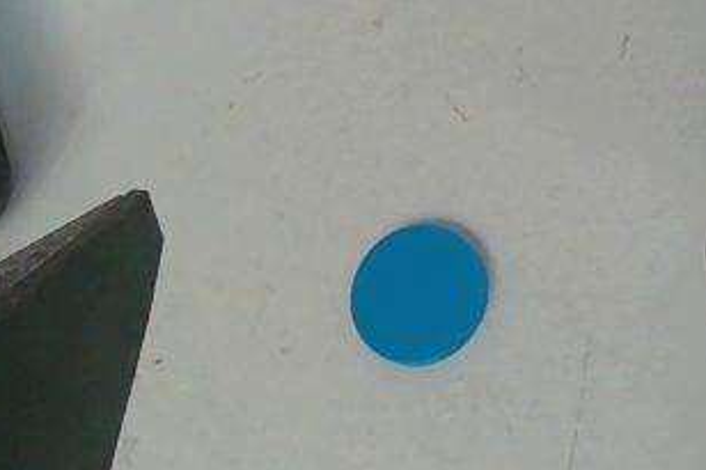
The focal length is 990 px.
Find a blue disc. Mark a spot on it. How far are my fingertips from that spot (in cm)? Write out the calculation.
Where the fingertips would meet: pixel (428, 218), depth ≈ 14.9 cm
Blue disc: pixel (420, 287), depth ≈ 34.9 cm
Ahead = object depth − fingertip depth = 34.9 − 14.9 = 20.0 cm
Right of the fingertips ≈ -0.5 cm
Down from the fingertips ≈ 4.7 cm
Total distance = √(ahead² + right² + down²) = √(20.0² + (-0.5)² + 4.7²) = 20.6 cm
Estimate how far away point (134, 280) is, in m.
0.138
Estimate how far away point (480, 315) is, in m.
0.337
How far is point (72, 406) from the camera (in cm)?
11.3
